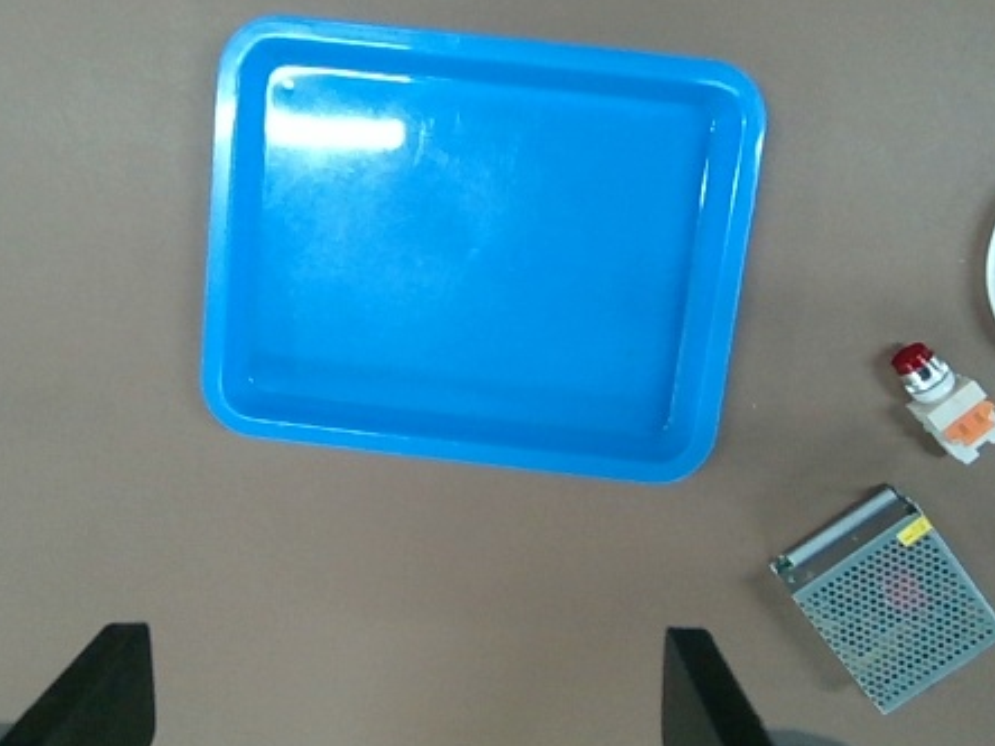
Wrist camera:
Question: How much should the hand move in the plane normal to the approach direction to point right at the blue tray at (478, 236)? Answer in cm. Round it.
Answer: right 2 centimetres; up 10 centimetres

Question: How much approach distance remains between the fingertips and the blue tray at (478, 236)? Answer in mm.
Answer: 414 millimetres

